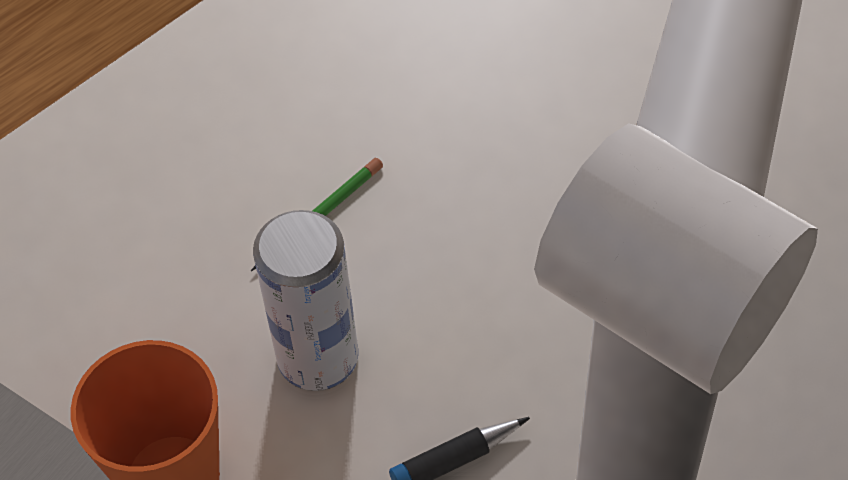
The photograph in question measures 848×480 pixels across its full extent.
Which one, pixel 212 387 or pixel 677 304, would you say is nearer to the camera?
pixel 677 304

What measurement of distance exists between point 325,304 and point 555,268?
0.416 meters

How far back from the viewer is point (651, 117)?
57.6cm

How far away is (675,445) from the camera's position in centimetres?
61.6

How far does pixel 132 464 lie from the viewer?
0.998 metres

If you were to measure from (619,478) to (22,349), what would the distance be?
53.4 cm

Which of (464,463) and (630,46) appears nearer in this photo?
(464,463)

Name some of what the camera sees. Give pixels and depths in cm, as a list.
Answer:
- marker (454, 452): 98.4 cm

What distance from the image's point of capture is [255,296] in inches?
42.16

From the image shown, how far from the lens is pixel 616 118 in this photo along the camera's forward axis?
3.750 feet

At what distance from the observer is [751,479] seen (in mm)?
986

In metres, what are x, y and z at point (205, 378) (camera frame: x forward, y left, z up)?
(0.931, 0.126, -0.080)

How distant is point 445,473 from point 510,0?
39.4cm

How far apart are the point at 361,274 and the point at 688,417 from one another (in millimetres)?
500

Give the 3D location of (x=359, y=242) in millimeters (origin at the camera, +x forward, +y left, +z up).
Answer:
(1092, 44, -2)

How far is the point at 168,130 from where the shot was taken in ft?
3.773

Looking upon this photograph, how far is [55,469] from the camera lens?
1003 millimetres

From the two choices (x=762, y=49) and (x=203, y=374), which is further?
(x=203, y=374)
